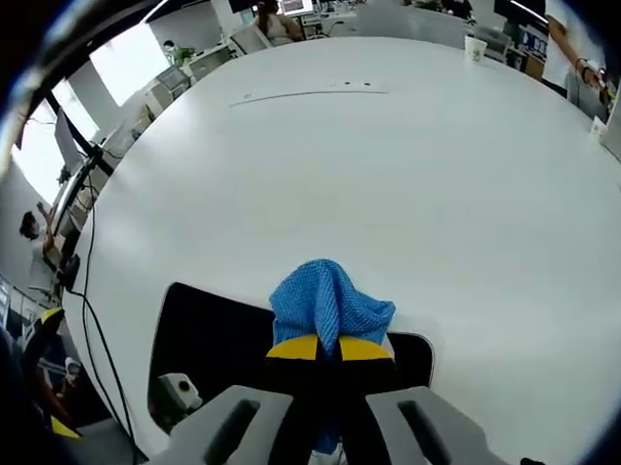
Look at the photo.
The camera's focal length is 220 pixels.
Query: Give the pixel coordinates of the white table.
Result: (387,166)
Query: How far is the blue cleaning cloth at (330,304) to the surface at (404,74)? No need to be exact. Don't use digits.
Result: Forty-six centimetres.
Query: The surface at (361,215) is how far from the surface at (285,295)? No need to be exact. Don't use digits.
Result: Ten centimetres.
